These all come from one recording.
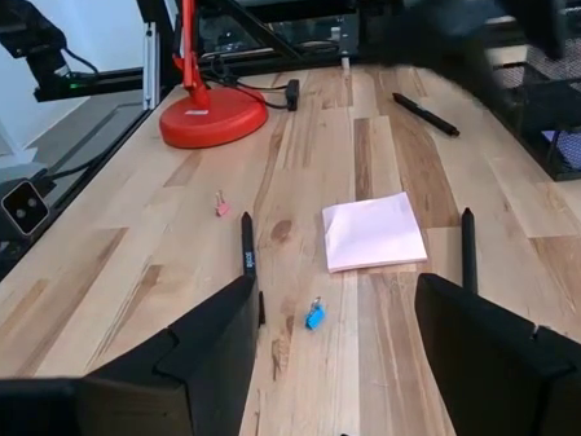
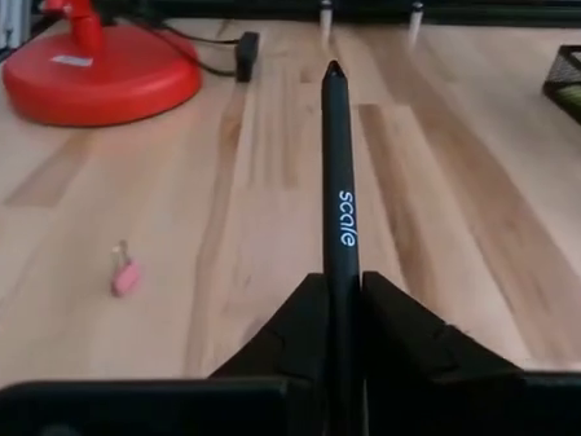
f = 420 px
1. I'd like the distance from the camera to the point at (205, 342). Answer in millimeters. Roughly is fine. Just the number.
171
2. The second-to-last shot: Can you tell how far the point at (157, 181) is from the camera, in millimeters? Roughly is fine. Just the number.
485
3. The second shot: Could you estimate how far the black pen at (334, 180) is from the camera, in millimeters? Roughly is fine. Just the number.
113
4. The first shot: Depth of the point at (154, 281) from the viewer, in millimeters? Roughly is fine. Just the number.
351
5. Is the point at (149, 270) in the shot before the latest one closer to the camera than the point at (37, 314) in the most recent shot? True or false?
False
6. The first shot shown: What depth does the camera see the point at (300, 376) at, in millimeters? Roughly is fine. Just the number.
259
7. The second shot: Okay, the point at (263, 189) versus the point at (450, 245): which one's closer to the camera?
point at (450, 245)
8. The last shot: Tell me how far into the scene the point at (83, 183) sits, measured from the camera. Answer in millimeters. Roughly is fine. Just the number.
252
